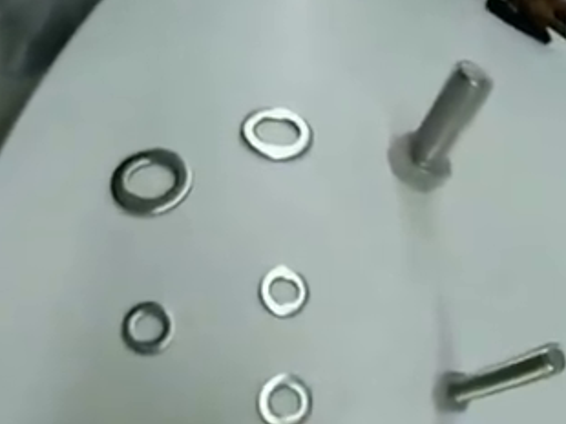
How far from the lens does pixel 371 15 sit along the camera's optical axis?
30.2 centimetres

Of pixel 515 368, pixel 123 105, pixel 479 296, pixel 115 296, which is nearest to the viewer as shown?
pixel 515 368

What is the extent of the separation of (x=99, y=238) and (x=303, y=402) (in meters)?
0.10

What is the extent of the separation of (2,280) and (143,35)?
0.611 feet

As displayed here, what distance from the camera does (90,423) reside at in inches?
4.17

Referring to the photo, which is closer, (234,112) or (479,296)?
(479,296)

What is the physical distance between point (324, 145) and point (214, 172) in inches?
2.28

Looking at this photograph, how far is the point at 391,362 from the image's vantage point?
0.454ft

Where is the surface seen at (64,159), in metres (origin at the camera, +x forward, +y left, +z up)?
(0.167, 0.103, 0.030)

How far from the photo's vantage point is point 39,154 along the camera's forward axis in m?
0.17

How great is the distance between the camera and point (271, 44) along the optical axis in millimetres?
244

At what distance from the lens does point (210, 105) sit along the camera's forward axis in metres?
0.20

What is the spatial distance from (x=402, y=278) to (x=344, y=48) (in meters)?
0.17

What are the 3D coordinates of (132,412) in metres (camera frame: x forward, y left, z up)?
(0.111, 0.050, -0.067)

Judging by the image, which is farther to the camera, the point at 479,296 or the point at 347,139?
the point at 347,139

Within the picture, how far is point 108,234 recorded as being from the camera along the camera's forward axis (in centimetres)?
14.8

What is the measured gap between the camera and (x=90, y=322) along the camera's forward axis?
0.13 metres
